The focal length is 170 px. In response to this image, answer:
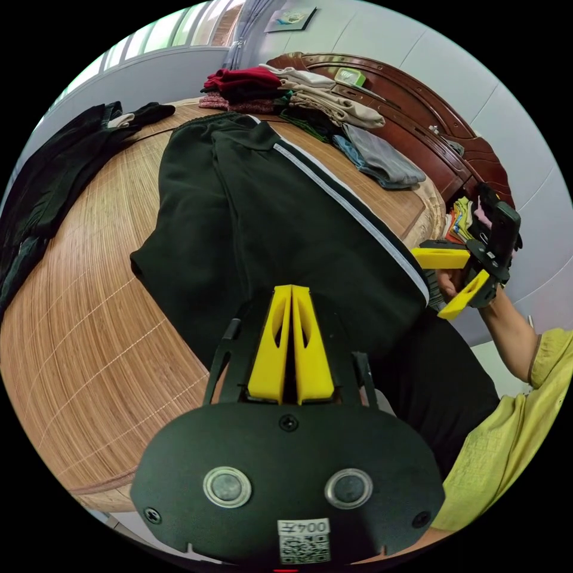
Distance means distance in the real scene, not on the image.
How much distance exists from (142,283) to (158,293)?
5.3 cm

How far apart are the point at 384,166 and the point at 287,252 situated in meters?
0.59

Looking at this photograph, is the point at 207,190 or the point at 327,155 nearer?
the point at 207,190

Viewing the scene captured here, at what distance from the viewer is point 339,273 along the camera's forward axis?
205 mm

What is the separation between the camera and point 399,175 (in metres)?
0.47

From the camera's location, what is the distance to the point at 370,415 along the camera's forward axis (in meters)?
0.05

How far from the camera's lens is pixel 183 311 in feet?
0.47

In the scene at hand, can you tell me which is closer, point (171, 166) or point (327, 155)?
point (171, 166)

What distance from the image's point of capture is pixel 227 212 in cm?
20.4

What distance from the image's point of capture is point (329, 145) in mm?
584

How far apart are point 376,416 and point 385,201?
600 millimetres

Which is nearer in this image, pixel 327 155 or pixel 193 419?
pixel 193 419

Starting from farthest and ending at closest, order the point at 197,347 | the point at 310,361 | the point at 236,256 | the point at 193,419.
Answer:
the point at 236,256 > the point at 197,347 > the point at 310,361 > the point at 193,419

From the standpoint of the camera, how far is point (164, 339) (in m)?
0.16

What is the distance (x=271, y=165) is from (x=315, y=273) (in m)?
0.23

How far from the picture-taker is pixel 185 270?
15.8 centimetres

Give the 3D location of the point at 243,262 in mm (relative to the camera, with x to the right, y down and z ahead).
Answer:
(-50, -33, 180)

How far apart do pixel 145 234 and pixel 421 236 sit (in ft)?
2.30

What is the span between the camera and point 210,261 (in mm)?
175

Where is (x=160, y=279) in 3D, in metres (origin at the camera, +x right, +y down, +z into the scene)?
(-0.128, -0.013, 0.141)

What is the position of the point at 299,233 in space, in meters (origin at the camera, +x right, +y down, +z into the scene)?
(0.014, -0.078, 0.212)

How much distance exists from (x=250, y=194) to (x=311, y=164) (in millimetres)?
144

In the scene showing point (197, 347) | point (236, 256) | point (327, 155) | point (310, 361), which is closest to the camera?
point (310, 361)
